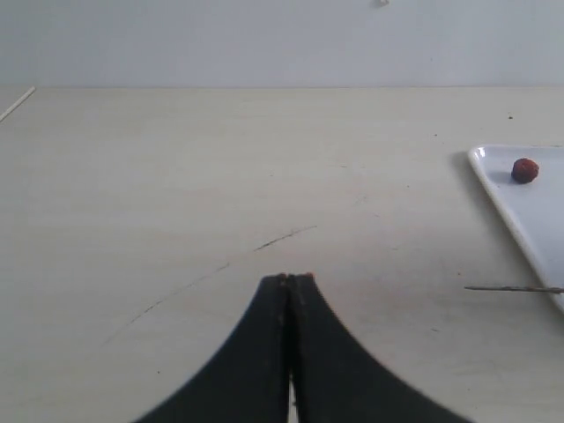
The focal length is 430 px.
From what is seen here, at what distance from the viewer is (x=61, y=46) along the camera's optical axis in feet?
2.118

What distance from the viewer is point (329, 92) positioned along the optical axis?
67.6cm

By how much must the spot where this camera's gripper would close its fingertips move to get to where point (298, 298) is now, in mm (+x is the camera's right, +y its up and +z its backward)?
(2, 7, 20)

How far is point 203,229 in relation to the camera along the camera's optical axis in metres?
0.405

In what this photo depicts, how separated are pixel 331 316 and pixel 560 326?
30.3 centimetres

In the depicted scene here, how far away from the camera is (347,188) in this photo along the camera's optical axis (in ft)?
1.507

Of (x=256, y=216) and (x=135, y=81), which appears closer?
(x=256, y=216)

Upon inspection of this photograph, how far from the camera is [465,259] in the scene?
0.372 meters

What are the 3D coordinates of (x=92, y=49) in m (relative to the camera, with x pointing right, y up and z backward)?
(-0.278, 0.210, -0.649)

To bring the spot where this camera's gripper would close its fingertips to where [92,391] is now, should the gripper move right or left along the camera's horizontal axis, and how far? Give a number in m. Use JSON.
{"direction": "left", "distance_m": 0.120}

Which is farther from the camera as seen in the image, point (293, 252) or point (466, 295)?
point (293, 252)

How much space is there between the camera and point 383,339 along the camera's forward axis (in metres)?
0.306

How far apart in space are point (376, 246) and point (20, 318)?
0.288 metres

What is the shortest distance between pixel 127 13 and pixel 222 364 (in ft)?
2.117

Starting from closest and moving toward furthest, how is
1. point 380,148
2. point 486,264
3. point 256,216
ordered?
point 486,264
point 256,216
point 380,148

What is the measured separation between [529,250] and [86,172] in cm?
44.7

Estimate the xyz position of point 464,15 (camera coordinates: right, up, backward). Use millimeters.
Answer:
(265, 253, -629)

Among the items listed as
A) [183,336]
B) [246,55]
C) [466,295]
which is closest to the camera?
[183,336]

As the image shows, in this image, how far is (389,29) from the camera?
64.0 centimetres

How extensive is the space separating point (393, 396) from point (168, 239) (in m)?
0.351

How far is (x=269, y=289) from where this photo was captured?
0.106m

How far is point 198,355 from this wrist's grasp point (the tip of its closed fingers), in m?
0.203

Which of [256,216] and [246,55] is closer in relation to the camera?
[256,216]

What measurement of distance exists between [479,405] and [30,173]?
0.480 meters

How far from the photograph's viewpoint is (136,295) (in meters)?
0.340

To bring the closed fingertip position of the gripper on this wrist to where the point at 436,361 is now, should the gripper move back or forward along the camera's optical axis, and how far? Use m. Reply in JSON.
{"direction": "forward", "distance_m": 0.173}

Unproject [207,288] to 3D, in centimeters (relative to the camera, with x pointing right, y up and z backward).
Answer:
(-5.8, -7.7, -34.5)
